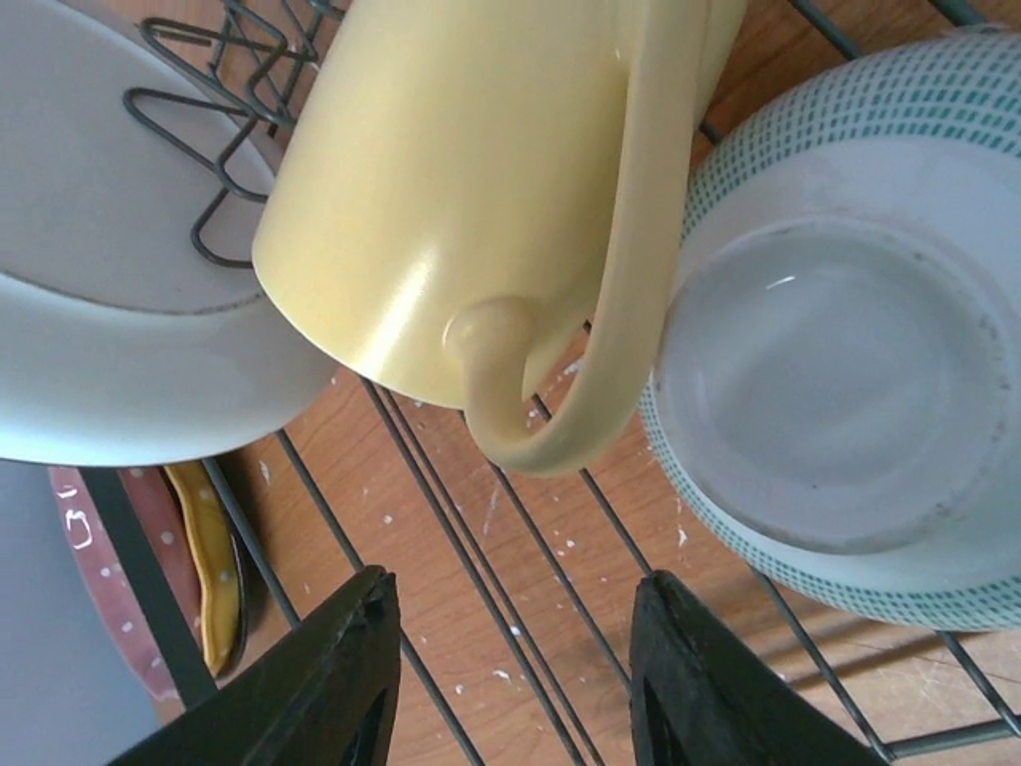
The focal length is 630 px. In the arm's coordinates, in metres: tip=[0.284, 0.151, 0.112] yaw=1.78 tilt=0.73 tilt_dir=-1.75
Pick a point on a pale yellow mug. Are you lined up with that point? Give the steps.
Pale yellow mug: at (484, 176)
Where the gripper would land if lowered straight down: (761, 428)
Error right in the picture ≈ -0.025 m
Error up in the picture ≈ 0.064 m
Picture right, in the arm's axes = (cos(yaw), sin(yaw)) = (cos(1.78), sin(1.78)) = (-0.208, 0.978)
Picture up, in the arm's axes = (-sin(yaw), cos(yaw)) = (-0.978, -0.208)
Move = error right × picture right + error up × picture up = -0.025 × (-0.208, 0.978) + 0.064 × (-0.978, -0.208) = (-0.057, -0.038) m
New position = tip + move = (0.284, 0.151) + (-0.057, -0.038) = (0.227, 0.113) m
Distance to move = √((-0.057)² + (-0.038)²) = 0.069 m
Lined up (within 0.02 m)? 0.069 ≥ 0.02, so no
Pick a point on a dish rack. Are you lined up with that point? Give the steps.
Dish rack: at (284, 48)
Where the gripper would land if lowered straight down: (761, 428)
Error right in the picture ≈ -0.204 m
Error up in the picture ≈ 0.132 m
Picture right, in the arm's axes = (cos(yaw), sin(yaw)) = (cos(1.78), sin(1.78)) = (-0.208, 0.978)
Picture up, in the arm's axes = (-sin(yaw), cos(yaw)) = (-0.978, -0.208)
Move = error right × picture right + error up × picture up = -0.204 × (-0.208, 0.978) + 0.132 × (-0.978, -0.208) = (-0.087, -0.227) m
New position = tip + move = (0.284, 0.151) + (-0.087, -0.227) = (0.197, -0.076) m
Distance to move = √((-0.087)² + (-0.227)²) = 0.243 m
Lined up (within 0.02 m)? 0.243 ≥ 0.02, so no
